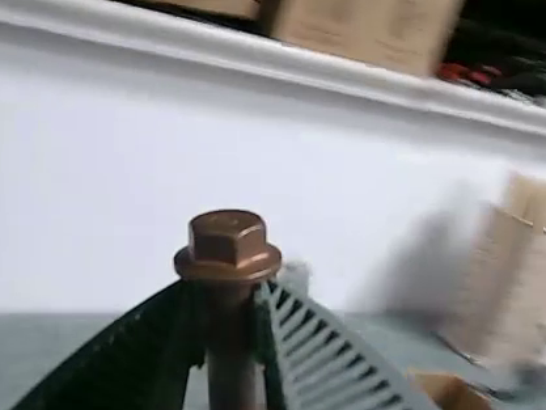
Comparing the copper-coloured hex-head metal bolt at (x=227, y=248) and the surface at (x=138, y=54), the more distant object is the surface at (x=138, y=54).
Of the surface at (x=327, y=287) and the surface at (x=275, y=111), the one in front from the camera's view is the surface at (x=275, y=111).
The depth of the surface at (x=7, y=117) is 534 millimeters.
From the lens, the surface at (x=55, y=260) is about 591 millimeters away.
